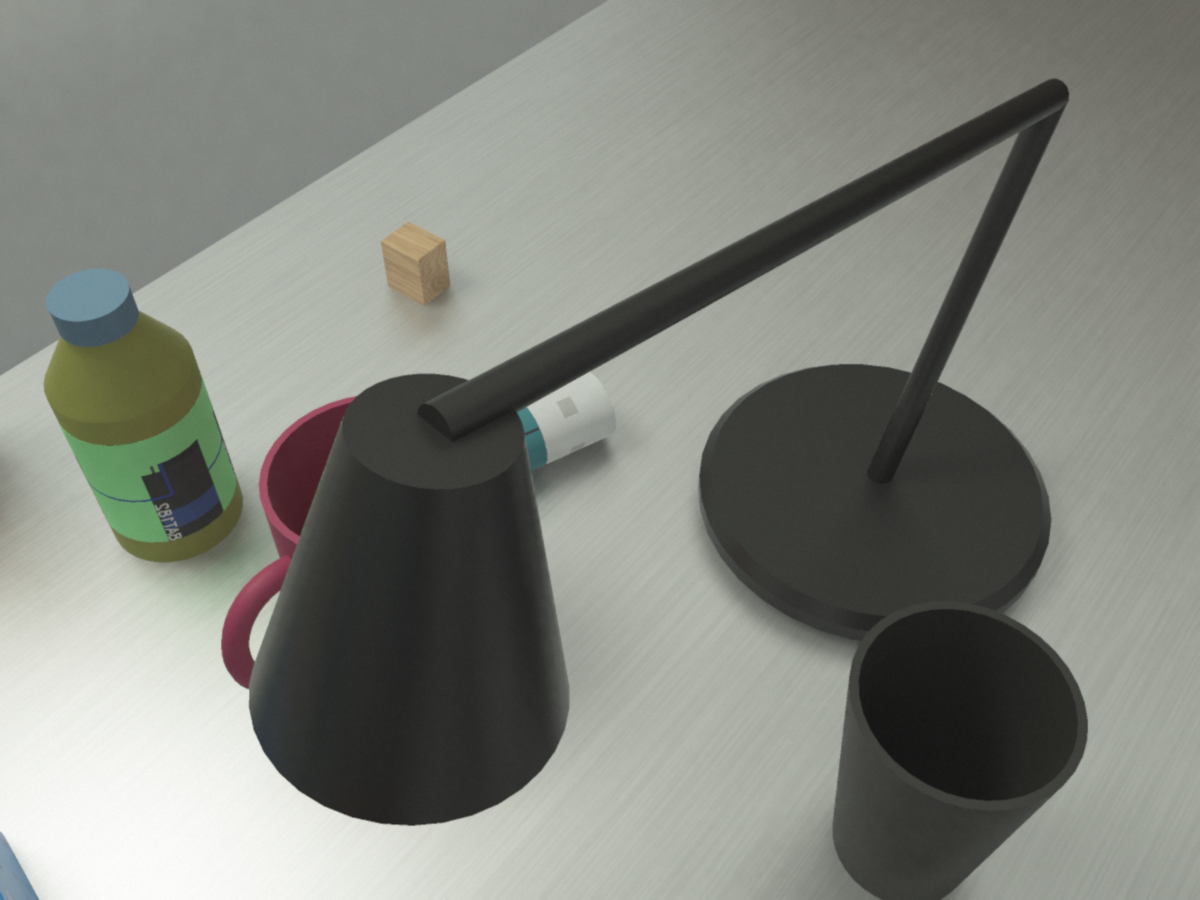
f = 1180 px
farther from camera: the bottle near [139, 421] or the block near [416, 263]?
The block
farther from camera: the cup near [954, 735] or the point at [958, 586]?
The point at [958, 586]
farther from camera: the point at [1140, 349] or the point at [170, 538]?
The point at [1140, 349]
farther from camera: the point at [239, 708] or the point at [1001, 832]?
The point at [239, 708]
